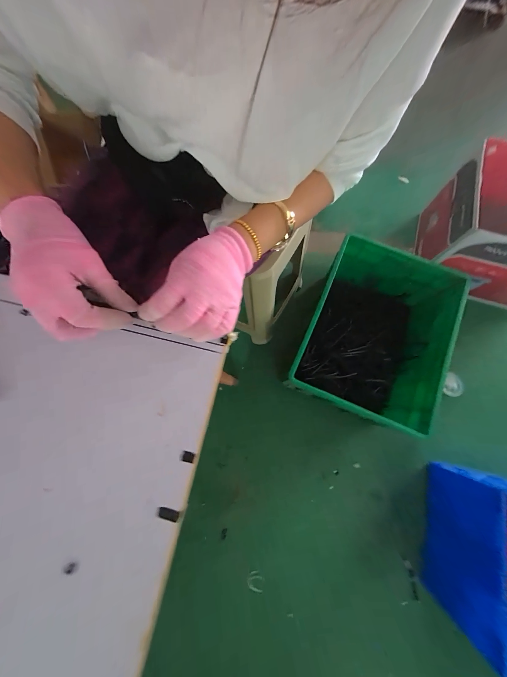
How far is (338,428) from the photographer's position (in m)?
0.952

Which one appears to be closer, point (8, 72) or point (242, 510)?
point (8, 72)

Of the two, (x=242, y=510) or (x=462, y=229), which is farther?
(x=242, y=510)

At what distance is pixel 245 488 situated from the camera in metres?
1.058

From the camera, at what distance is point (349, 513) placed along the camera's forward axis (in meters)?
0.864

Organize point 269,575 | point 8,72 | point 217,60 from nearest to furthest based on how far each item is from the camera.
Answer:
point 217,60 → point 8,72 → point 269,575

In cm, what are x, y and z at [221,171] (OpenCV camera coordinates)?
(-3.5, -18.3, 25.5)

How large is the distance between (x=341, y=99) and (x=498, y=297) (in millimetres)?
1088

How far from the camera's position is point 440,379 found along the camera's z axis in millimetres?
674

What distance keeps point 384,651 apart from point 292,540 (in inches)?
13.98

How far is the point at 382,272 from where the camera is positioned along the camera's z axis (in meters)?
0.884

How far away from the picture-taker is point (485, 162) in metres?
0.774

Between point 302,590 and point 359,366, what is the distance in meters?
0.855

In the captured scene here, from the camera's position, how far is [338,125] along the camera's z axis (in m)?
0.200

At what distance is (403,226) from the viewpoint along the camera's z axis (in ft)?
3.882

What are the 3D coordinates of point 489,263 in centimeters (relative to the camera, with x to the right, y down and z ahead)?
(78.8, -25.0, 77.7)

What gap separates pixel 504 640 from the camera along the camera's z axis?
1.778ft

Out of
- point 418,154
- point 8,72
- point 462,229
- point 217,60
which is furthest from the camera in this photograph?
point 418,154

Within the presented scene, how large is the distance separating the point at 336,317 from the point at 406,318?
25.2 centimetres

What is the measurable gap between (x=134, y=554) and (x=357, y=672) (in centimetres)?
87.4

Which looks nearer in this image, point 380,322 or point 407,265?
point 407,265

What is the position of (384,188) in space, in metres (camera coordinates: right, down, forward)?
(0.748, -0.856, 1.330)

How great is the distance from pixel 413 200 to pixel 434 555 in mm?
1474
